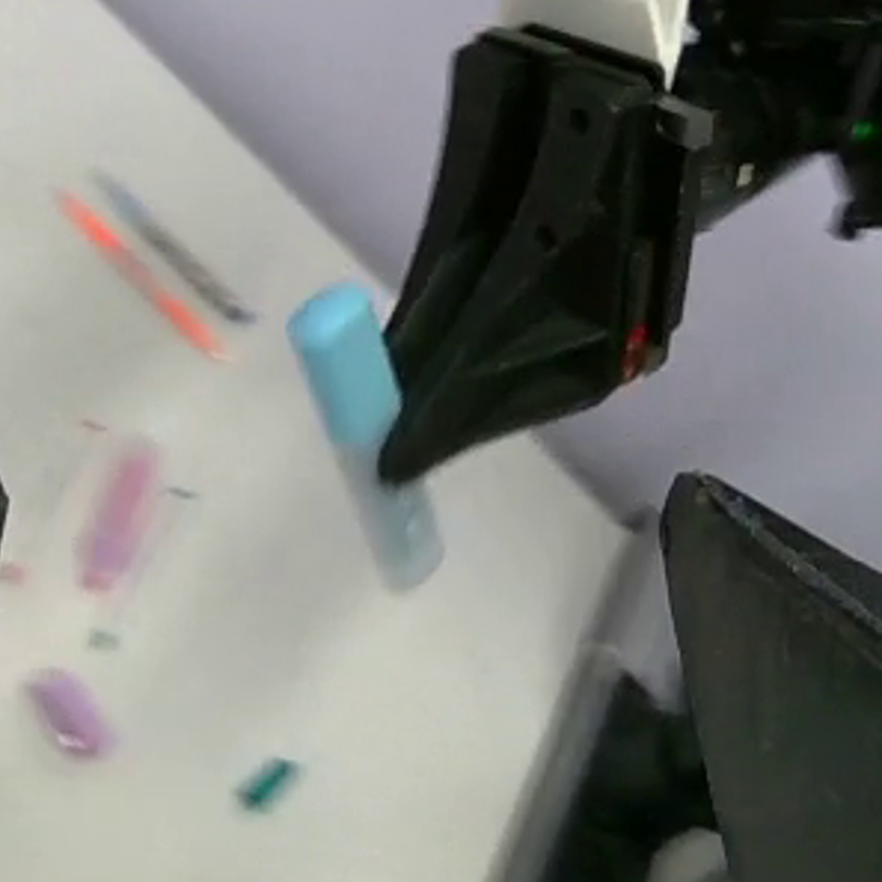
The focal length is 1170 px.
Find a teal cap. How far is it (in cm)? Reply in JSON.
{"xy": [337, 334], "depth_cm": 28.4}
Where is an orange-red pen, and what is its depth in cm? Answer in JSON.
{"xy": [185, 319], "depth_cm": 74.0}
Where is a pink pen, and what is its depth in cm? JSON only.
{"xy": [120, 527], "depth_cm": 61.3}
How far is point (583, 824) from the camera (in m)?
0.683
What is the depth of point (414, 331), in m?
0.321
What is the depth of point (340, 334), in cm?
28.5
